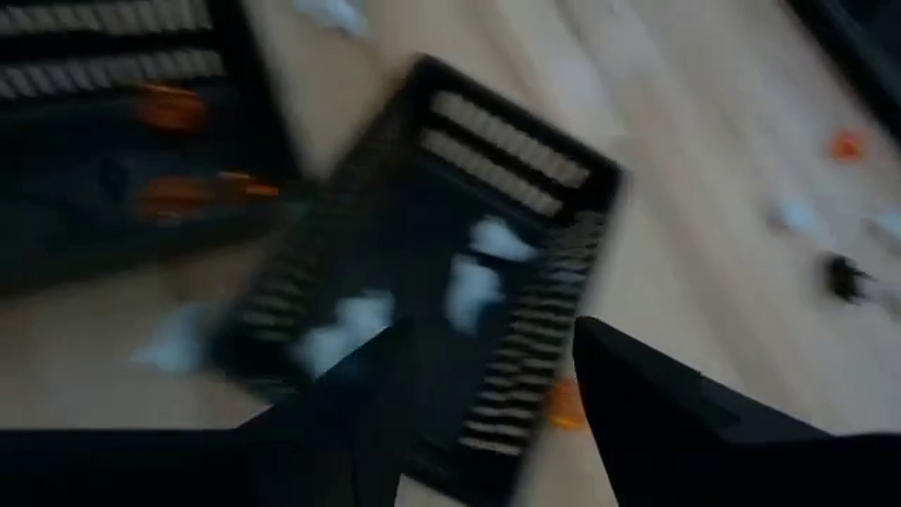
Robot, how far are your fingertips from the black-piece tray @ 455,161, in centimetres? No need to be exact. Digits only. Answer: 15
